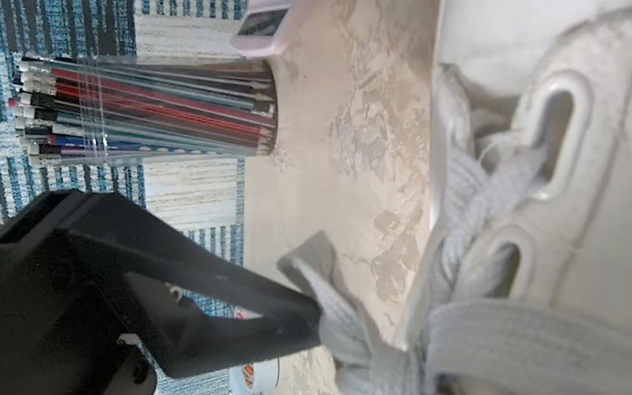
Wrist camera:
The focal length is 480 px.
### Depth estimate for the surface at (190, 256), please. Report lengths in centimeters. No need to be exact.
15 centimeters

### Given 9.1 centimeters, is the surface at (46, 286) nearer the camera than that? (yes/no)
No

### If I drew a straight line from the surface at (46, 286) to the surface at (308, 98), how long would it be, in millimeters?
243 millimeters

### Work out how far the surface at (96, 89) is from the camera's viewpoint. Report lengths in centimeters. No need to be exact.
39 centimeters

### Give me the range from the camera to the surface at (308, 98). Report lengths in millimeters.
363 millimeters

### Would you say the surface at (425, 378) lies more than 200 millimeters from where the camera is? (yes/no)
No

